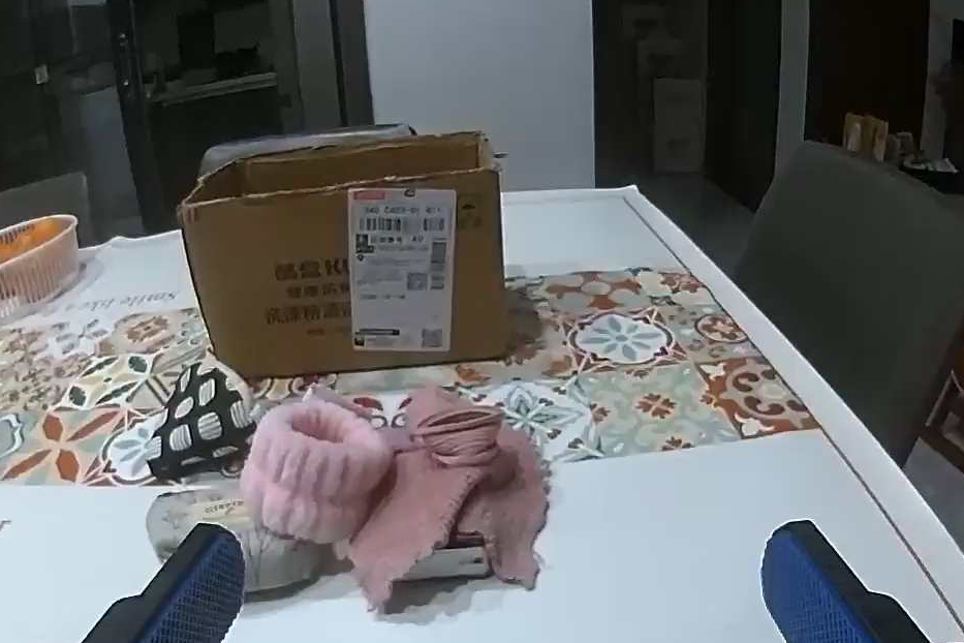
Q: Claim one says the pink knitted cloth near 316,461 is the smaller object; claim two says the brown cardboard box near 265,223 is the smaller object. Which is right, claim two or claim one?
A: Claim one.
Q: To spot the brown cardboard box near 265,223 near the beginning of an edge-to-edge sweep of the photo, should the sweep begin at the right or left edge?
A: Left.
